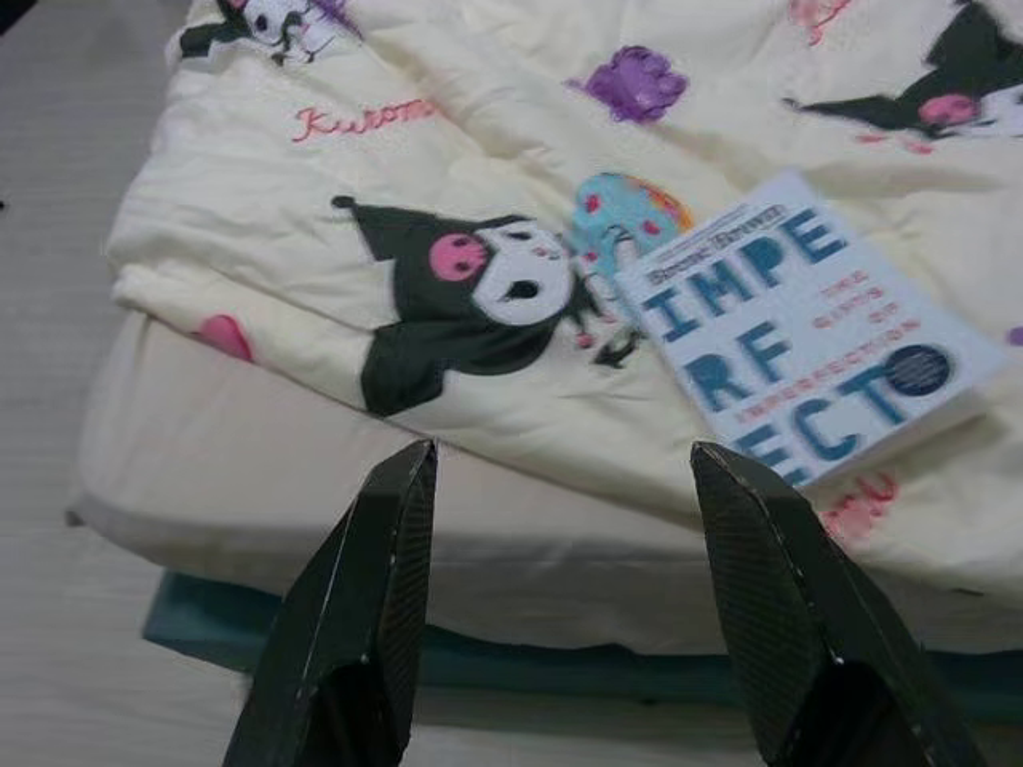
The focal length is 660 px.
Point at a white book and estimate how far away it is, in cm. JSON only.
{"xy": [806, 328], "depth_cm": 39.3}
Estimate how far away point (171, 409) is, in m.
0.485
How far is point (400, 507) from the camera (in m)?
0.086
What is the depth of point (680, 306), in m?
0.433
